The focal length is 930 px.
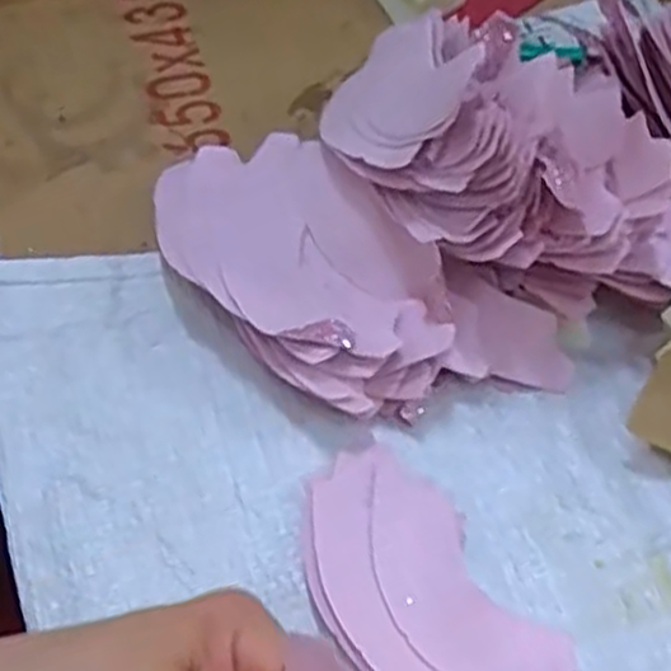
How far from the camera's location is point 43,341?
1.273 ft

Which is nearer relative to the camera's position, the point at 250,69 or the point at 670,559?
the point at 670,559

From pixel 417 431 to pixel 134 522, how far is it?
0.392 feet

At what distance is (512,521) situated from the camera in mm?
360

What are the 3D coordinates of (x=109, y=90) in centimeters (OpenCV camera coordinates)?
(-10.9, -11.8, 46.9)

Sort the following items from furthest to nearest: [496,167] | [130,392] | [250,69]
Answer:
[250,69]
[130,392]
[496,167]

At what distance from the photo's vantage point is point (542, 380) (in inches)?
15.26

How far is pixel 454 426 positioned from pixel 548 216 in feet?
0.303

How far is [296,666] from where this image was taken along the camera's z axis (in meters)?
0.239

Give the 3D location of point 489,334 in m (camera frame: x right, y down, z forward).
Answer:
(0.065, 0.000, 0.388)

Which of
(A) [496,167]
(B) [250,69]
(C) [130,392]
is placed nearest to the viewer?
(A) [496,167]

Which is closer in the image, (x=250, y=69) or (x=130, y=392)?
(x=130, y=392)

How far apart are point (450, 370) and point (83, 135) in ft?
0.697

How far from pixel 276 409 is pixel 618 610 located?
0.156m

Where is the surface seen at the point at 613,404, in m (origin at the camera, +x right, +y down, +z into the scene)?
(0.117, 0.029, 0.386)

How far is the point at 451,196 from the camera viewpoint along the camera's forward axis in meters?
0.361

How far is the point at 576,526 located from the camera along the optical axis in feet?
1.174

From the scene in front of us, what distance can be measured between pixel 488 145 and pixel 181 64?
0.687ft

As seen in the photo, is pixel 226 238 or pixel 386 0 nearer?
pixel 226 238

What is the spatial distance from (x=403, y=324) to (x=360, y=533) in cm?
8.8

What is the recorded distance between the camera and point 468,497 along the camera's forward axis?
1.197ft

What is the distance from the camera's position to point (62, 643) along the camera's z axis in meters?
0.235

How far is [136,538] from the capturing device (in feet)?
1.148
